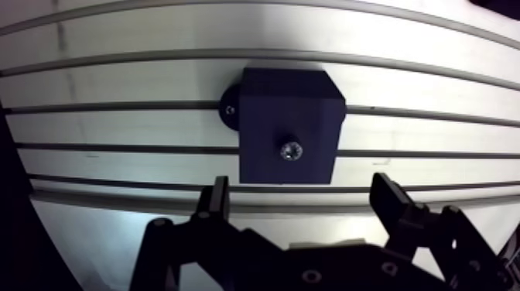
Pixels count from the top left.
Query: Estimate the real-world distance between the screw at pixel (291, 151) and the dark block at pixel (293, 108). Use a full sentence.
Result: The actual distance between the screw at pixel (291, 151) and the dark block at pixel (293, 108) is close to 1.2 inches.
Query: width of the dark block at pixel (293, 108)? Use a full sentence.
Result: Width-wise, the dark block at pixel (293, 108) comes in at 2.9 inches.
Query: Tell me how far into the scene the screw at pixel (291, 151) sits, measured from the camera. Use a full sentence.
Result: The screw at pixel (291, 151) is at a depth of 8.4 inches.
